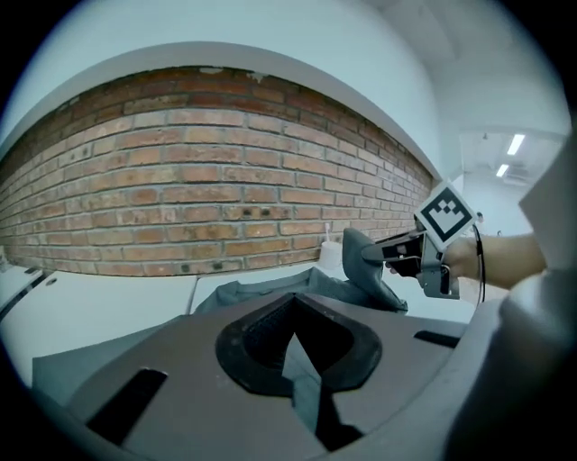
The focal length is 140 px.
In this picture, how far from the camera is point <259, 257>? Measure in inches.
18.5
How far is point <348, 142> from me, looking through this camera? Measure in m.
0.510
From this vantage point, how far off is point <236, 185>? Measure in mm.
388
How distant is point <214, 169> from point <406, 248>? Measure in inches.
19.0
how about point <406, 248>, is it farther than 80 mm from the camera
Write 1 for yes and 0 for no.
1
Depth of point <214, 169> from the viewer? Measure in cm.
34.7
